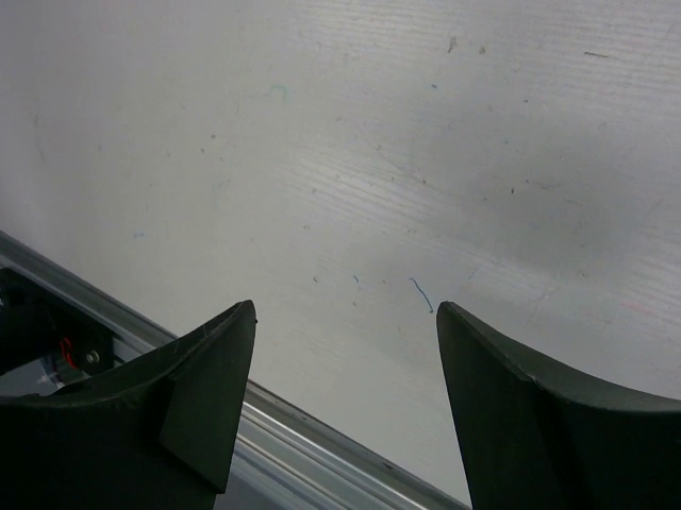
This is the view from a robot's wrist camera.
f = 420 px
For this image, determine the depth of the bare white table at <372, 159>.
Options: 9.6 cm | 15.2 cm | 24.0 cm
24.0 cm

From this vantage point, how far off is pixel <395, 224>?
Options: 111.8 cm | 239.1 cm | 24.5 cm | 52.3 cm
24.5 cm

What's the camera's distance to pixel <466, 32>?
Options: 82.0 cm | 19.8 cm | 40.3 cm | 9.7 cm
19.8 cm

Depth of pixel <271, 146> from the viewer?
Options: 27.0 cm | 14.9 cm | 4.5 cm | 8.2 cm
27.0 cm

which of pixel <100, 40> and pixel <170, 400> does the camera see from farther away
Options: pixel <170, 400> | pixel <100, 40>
pixel <100, 40>

